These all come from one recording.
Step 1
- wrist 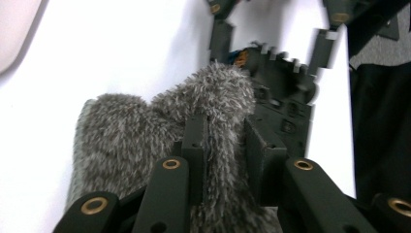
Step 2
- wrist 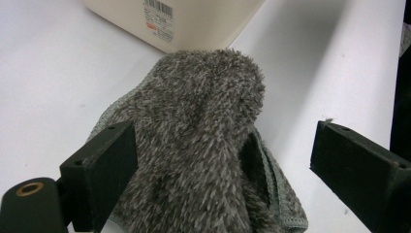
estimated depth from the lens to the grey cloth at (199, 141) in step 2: 0.106 m
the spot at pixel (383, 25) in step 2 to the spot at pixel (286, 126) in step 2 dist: 0.225 m
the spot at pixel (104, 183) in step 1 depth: 0.091 m
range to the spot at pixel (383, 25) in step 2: 0.278 m
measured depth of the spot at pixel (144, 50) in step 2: 0.213 m
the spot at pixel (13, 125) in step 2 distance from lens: 0.164 m
